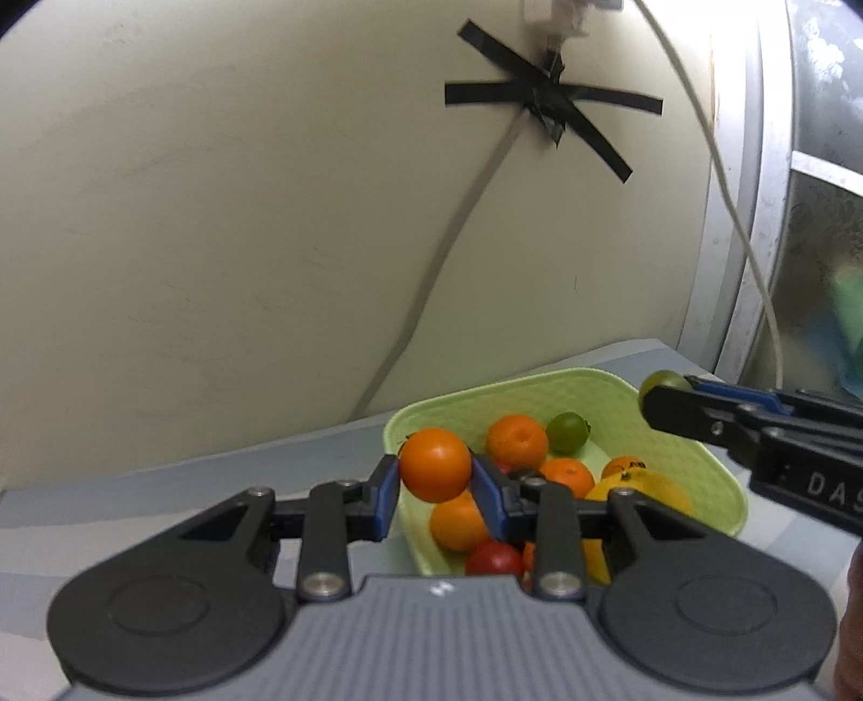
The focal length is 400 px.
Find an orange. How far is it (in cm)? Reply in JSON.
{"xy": [516, 439], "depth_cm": 25.0}
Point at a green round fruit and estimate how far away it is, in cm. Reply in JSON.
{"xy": [567, 432], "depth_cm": 27.2}
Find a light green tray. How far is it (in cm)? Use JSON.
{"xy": [607, 400], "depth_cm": 28.2}
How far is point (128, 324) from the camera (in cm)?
23.9
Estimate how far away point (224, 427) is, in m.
0.31
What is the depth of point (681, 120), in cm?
32.3
